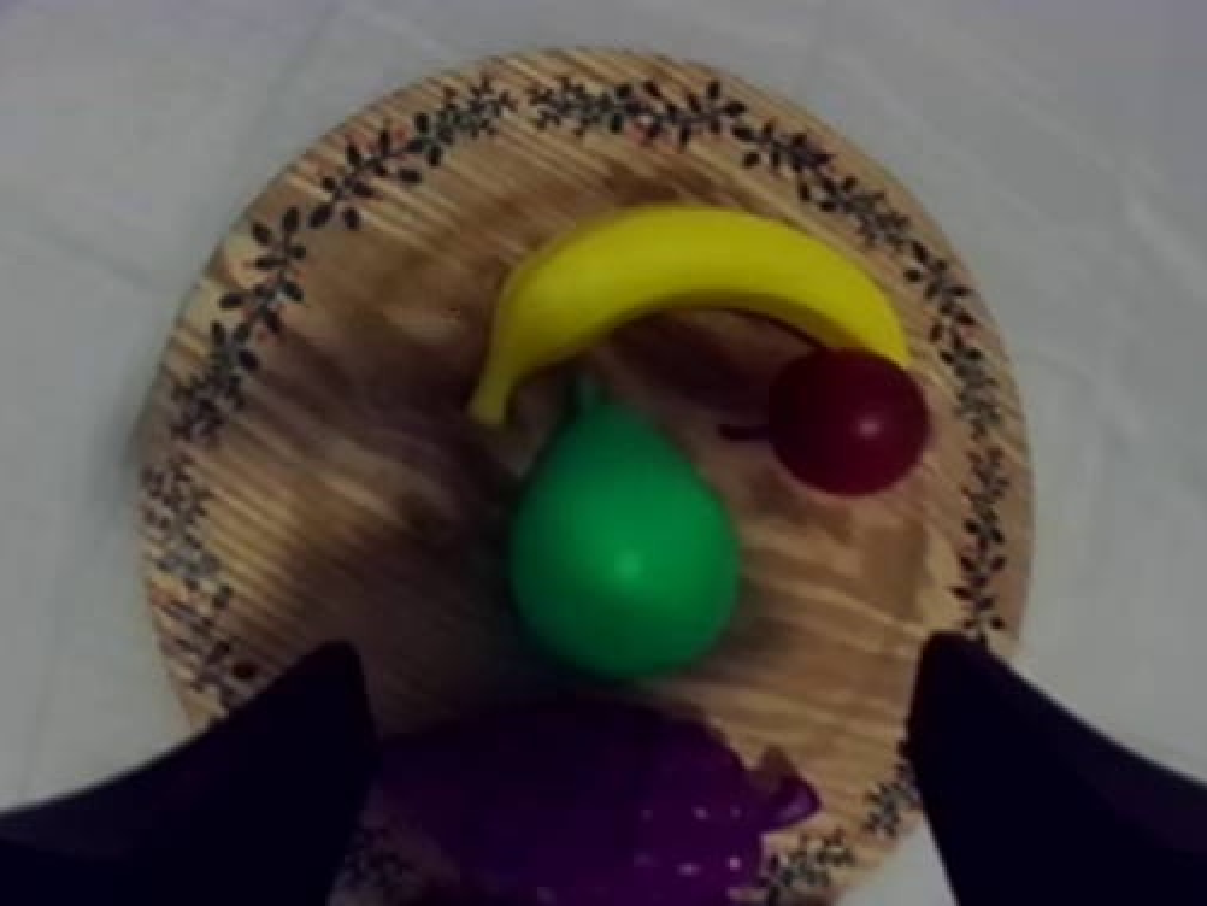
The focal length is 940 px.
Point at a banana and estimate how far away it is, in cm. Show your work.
Location: (675, 273)
Edge pixels: (493, 327), (865, 274)
Apparent span = sqrt((865 - 493)**2 + (327 - 274)**2) = 376 px
True span ~ 11.9 cm
Distance = focal length * true span / apparent span = 940 * 11.9 / 376 = 29.8 cm
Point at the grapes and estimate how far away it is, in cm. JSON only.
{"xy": [567, 806], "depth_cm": 23.3}
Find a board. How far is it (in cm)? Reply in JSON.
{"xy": [324, 410], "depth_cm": 26.2}
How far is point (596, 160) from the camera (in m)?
0.295
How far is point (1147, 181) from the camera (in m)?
0.382
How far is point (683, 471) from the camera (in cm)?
25.5
